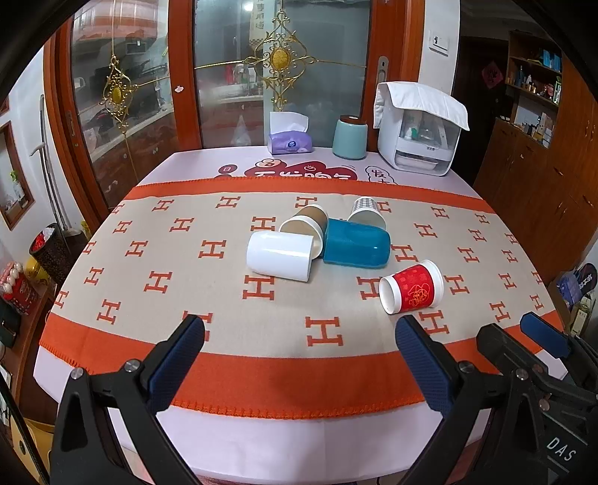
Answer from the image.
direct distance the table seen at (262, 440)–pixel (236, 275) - 9 in
